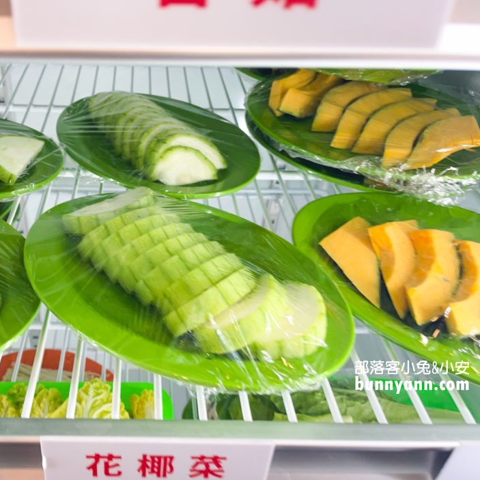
[request] What's the as-the-crow-flies distance from the sliced pumpkin at <394, 258> to the green plastic plate at <145, 322> (inches)? Use a full sentence.
[reply] A straight line from the sliced pumpkin at <394, 258> to the green plastic plate at <145, 322> would be 7.4 inches long.
[request] What's the as-the-crow-flies distance from the green vegetable tray at <62, 389> to the point at <429, 164> (inches)? Use a full sentence.
[reply] A straight line from the green vegetable tray at <62, 389> to the point at <429, 164> would be 15.0 inches long.
[request] What's the as-the-crow-flies distance from the point at <61, 270> to the point at <434, 177> (inches)? Use a full sentence.
[reply] A straight line from the point at <61, 270> to the point at <434, 177> would be 12.0 inches long.
[request] What distance is the green vegetable tray at <62, 389> from the camera at (inches)? Use a full sentence.
[reply] Looking through the camera, the green vegetable tray at <62, 389> is about 24.9 inches away.
[request] please estimate depth for the point at <385, 256>
Answer in inches. Use a full sentence.
[reply] Measured from the camera, the point at <385, 256> is 19.3 inches away.
[request] What's the camera-distance offset of the point at <434, 177> beyond the green plastic plate at <145, 322> (inches)? Use a full sentence.
[reply] Seen from the camera, the point at <434, 177> lies further off than the green plastic plate at <145, 322> by about 3.6 inches.
[request] The sliced pumpkin at <394, 258> is how far from the camera (inches)? Use a full sentence.
[reply] The estimated depth of the sliced pumpkin at <394, 258> from the camera is 19.0 inches.
[request] What's the distance to the point at <61, 270> from the camera position (inches)? Use a full sentence.
[reply] Along the camera's viewing axis, the point at <61, 270> is 18.6 inches out.
